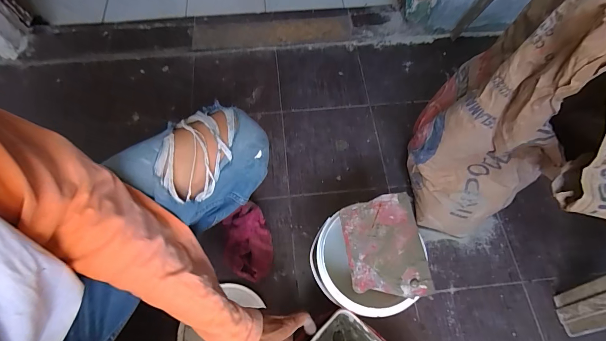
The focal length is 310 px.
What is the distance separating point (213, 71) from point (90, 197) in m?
0.691

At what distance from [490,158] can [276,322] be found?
1.578 ft

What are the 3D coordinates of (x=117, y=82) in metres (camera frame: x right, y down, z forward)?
(-0.546, -0.258, 0.911)

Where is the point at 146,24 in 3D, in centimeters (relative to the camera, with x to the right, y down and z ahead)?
(-48.9, -45.8, 97.3)

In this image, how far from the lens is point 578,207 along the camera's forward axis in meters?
0.374

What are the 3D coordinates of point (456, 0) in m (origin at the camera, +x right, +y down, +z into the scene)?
(0.436, -0.481, 0.879)

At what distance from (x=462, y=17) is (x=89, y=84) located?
1129 mm

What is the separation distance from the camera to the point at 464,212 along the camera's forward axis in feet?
2.160

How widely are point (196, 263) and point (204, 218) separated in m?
0.088

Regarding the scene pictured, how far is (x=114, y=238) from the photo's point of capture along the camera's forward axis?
333 mm

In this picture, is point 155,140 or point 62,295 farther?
point 155,140

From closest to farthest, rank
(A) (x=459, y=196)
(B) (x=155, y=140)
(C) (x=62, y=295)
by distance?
(C) (x=62, y=295), (B) (x=155, y=140), (A) (x=459, y=196)

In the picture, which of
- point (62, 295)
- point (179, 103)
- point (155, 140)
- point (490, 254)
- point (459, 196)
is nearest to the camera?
point (62, 295)

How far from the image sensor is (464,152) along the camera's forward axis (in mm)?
533

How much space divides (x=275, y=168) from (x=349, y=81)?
356 millimetres

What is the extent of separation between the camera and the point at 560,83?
1.098 ft

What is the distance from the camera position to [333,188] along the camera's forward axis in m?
0.777

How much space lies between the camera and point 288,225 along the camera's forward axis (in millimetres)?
732

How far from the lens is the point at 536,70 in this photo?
37.4 cm

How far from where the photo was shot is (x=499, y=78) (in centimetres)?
40.5

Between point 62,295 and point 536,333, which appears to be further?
point 536,333

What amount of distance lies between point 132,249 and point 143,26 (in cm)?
88.6

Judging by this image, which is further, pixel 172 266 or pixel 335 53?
pixel 335 53
